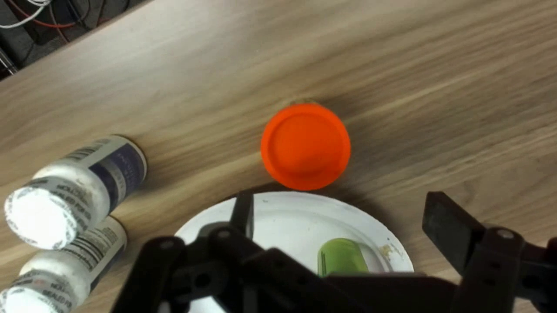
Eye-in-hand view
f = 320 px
Operator: the depth at the orange lid near (x=305, y=147)?
Robot: Around 18.4 cm.
Operator: the depth at the spot at (x=173, y=228)?
Robot: Around 27.1 cm.
Operator: the depth at the spot at (x=501, y=215)?
Robot: Around 25.0 cm.
Operator: the depth at the spot at (x=472, y=194)?
Robot: Around 24.5 cm.
Operator: the depth at the spot at (x=33, y=91)?
Robot: Around 23.4 cm.
Operator: the depth at the spot at (x=20, y=128)?
Robot: Around 24.5 cm.
Operator: quick q: the spot at (x=280, y=257) under 4.4 cm from the cam? Return a boolean.
Robot: False
Operator: What is the distance between the camera and the spot at (x=307, y=94)?
Robot: Around 22.3 cm.
